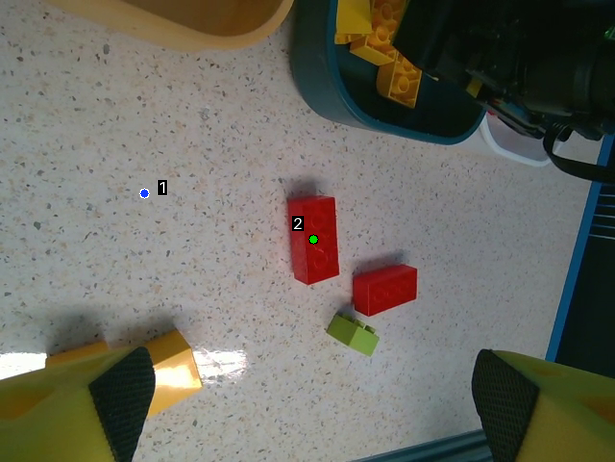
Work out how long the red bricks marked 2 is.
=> About 2.7 inches
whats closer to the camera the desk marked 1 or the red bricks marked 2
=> The desk
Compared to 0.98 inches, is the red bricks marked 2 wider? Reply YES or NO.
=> YES
